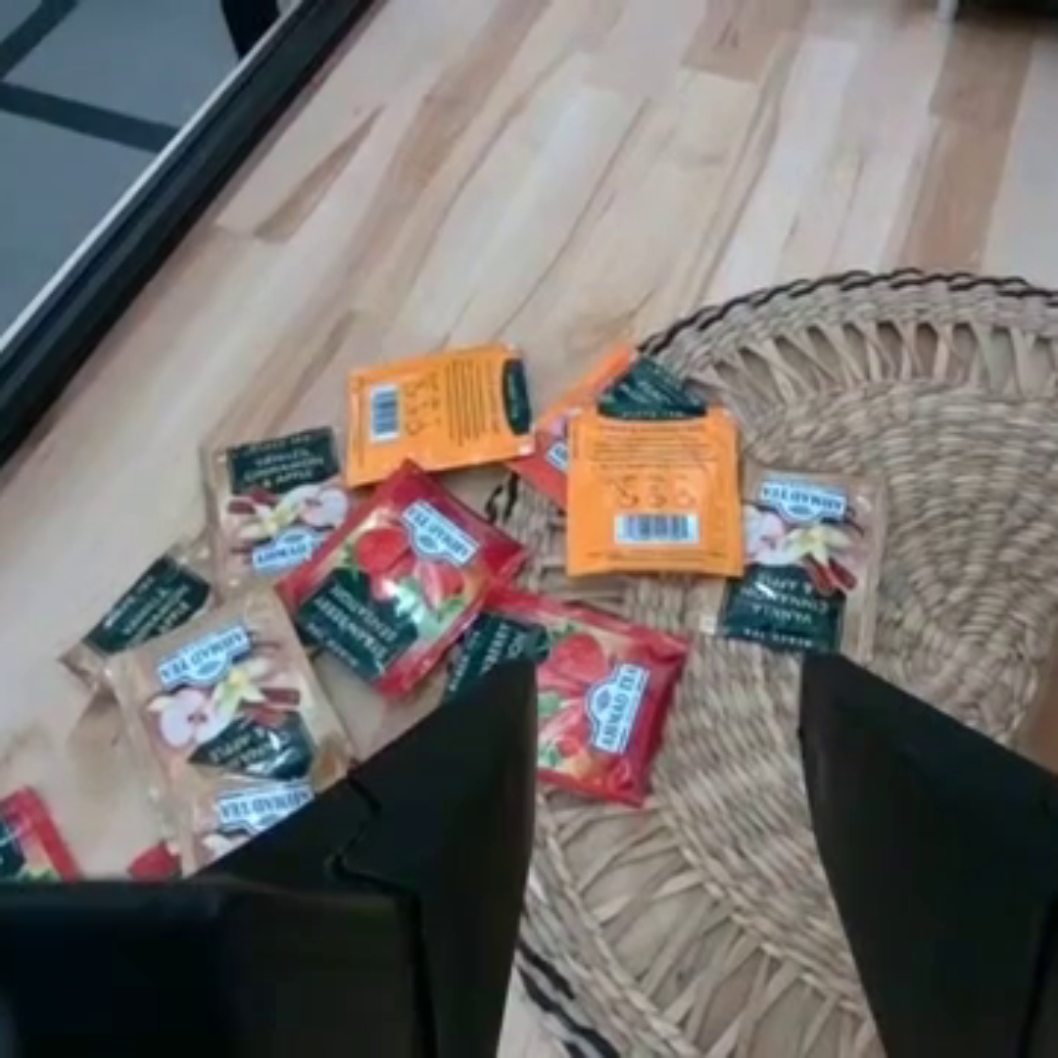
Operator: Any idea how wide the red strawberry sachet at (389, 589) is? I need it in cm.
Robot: 7.3 cm
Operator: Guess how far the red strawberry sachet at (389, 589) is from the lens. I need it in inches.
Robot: 13.9 in
